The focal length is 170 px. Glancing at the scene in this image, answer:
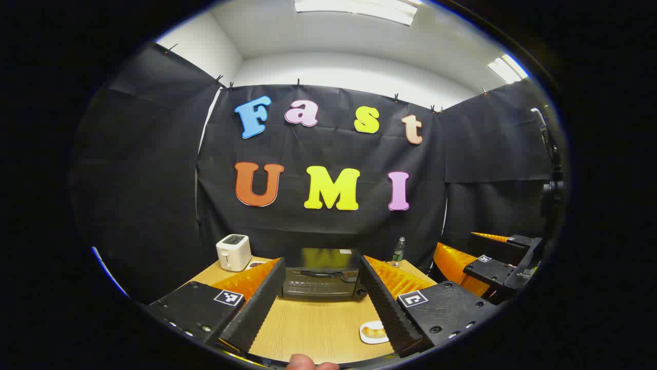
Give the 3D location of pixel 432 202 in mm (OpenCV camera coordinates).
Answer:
(702, 94, 929)

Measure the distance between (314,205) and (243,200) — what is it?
412mm

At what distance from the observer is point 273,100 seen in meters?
0.910

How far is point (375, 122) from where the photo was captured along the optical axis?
3.194ft

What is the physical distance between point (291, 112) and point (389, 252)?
1.193m

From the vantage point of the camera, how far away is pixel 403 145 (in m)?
0.967

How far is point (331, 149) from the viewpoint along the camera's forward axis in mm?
948

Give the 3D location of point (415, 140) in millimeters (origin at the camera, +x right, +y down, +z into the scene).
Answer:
(606, -387, 960)

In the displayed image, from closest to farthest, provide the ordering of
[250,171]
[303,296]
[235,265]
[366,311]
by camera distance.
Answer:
[366,311] → [303,296] → [235,265] → [250,171]

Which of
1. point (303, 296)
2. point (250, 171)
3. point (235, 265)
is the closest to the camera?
point (303, 296)

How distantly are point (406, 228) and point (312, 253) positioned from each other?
673 millimetres

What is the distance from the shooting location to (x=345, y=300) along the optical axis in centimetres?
46.5

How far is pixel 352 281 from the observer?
45.3 cm

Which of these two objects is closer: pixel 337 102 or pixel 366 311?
pixel 366 311

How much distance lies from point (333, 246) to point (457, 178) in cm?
93.9

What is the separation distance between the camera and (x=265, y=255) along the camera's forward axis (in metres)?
0.838

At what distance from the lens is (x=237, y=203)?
83.9 centimetres

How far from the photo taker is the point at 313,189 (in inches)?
36.39

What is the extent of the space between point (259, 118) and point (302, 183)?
0.560m

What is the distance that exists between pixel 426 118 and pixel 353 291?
1.311 meters

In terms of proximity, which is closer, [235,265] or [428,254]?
[235,265]

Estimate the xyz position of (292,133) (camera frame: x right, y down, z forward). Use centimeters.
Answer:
(-20.8, -38.9, 92.8)
